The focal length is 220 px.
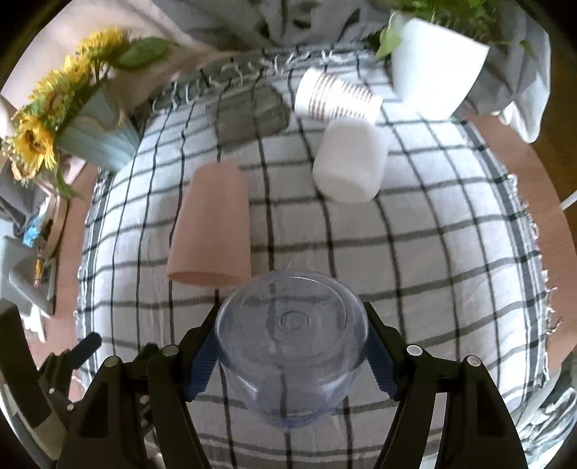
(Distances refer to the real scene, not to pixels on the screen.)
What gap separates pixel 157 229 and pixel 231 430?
25.4 centimetres

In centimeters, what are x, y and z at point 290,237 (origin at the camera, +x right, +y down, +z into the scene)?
(-0.1, -1.0, 21.8)

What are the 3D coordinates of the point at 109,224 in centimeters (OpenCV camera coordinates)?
(-30.0, -3.9, 27.5)

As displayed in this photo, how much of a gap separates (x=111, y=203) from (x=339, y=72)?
46.5 cm

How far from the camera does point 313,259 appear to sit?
208 mm

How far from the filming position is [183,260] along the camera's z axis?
15.2 centimetres

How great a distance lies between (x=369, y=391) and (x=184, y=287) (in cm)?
21.5

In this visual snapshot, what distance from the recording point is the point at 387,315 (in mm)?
181

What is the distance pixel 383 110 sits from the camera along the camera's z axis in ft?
0.840

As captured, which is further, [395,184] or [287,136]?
[287,136]

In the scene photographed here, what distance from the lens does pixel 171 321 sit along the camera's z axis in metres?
0.211

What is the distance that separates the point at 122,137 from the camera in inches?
10.88

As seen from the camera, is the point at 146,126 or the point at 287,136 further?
the point at 146,126

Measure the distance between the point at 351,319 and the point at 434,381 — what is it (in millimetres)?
47

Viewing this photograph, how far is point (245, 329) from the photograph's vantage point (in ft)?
0.296

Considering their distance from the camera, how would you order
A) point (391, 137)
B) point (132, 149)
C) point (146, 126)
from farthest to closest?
point (146, 126), point (132, 149), point (391, 137)

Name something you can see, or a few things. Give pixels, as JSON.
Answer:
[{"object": "clear cup", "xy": [292, 342]}]

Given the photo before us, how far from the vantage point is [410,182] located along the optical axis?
21.6 centimetres
